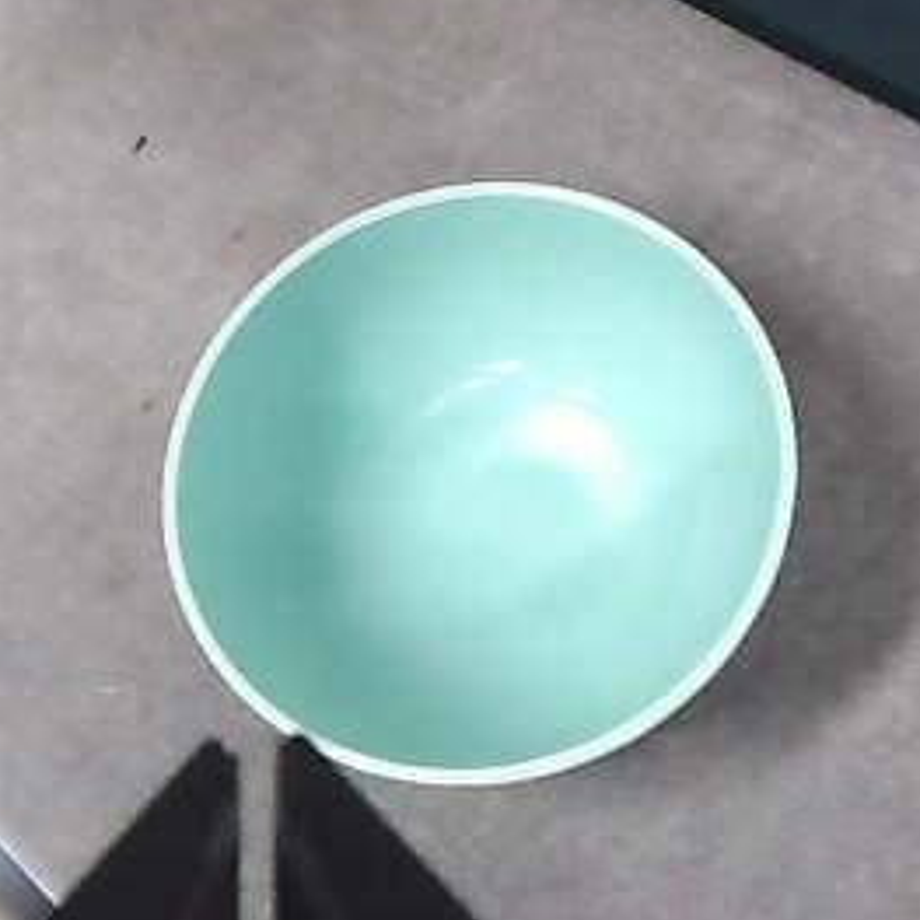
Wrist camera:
In this image, the depth of the teal bowl is roughly 0.35m.
The real-world width of the teal bowl is close to 0.13m.
